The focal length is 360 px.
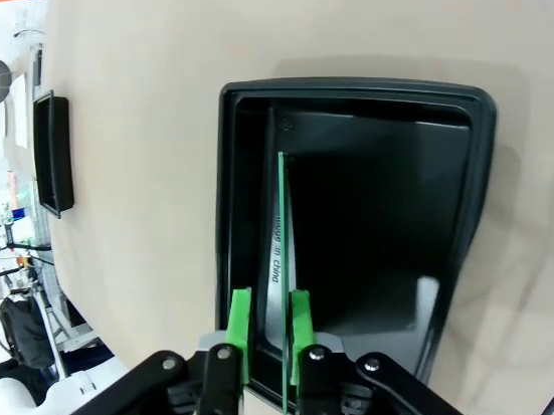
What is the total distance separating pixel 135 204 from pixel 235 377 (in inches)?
11.47

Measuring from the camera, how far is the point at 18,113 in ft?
4.504

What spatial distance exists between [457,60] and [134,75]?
0.284m

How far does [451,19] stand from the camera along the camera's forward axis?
13.1cm

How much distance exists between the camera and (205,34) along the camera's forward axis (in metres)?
0.234

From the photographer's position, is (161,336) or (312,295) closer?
(312,295)

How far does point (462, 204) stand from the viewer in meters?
0.123

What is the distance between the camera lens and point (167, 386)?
8.8 cm

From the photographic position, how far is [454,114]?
12.8 cm

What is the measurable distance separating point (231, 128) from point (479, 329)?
165 millimetres

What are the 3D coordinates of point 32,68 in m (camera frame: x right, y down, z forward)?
(-0.993, -0.577, 1.157)

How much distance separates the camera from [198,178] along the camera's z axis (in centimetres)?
26.5

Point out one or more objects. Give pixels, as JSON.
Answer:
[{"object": "thin green BCB", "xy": [284, 235]}]

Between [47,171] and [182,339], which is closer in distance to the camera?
[182,339]

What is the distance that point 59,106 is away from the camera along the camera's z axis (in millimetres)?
432

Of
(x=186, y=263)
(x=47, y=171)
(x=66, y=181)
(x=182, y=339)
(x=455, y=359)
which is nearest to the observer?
(x=455, y=359)

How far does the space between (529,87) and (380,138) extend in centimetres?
7.5

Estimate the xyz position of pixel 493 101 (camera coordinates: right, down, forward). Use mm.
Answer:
(76, -37, 106)
